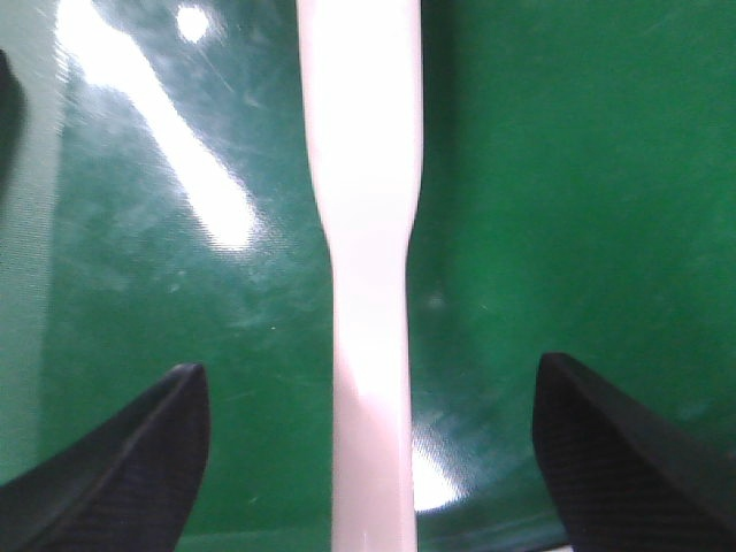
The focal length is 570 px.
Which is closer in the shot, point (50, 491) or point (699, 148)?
point (50, 491)

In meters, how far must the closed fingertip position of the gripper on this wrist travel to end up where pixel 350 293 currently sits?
0.069

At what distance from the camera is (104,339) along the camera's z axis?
250mm

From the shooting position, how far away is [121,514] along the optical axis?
8.0 cm

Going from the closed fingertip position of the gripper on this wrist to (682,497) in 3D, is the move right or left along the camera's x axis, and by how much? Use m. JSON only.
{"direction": "right", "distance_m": 0.037}

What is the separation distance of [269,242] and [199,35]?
0.091 metres

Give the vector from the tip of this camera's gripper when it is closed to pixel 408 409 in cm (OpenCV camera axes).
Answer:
(1.2, 1.8, 6.0)

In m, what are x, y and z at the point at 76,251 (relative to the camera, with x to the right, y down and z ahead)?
(-0.127, -0.002, 0.247)

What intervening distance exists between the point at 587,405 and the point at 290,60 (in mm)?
193

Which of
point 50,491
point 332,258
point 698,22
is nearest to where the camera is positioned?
point 50,491

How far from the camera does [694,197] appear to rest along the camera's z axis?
0.798ft

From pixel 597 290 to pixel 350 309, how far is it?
12.1 centimetres

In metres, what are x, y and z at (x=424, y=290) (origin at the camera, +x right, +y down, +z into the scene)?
(0.024, 0.015, 0.246)

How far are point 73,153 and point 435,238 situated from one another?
0.159 meters

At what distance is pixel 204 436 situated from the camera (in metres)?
0.116

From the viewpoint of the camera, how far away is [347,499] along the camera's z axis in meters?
0.175

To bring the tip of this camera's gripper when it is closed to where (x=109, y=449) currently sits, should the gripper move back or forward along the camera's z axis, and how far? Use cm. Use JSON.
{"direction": "back", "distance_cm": 3.7}

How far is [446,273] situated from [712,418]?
0.133m

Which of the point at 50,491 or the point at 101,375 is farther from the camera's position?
the point at 101,375

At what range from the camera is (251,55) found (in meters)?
0.239

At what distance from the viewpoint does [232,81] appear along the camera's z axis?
0.788ft

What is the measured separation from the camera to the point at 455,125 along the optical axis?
0.790ft

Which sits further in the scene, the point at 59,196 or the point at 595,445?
the point at 59,196

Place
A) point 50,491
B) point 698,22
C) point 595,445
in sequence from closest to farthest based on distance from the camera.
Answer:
point 50,491
point 595,445
point 698,22

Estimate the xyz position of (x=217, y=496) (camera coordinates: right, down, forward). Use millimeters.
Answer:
(-68, 107, 256)

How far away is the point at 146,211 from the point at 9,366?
9.2 cm

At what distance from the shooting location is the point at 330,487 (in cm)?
25.1
